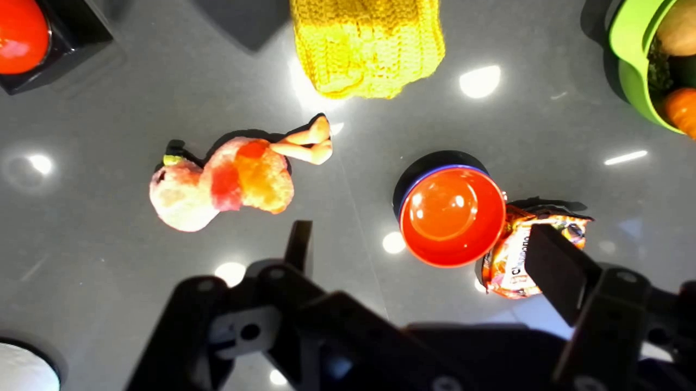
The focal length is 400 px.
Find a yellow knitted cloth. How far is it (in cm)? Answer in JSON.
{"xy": [368, 41], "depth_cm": 42.2}
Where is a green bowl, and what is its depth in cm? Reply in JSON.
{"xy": [644, 18], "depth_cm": 40.3}
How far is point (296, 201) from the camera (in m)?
0.542
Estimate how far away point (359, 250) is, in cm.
58.5
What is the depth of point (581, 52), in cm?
49.4
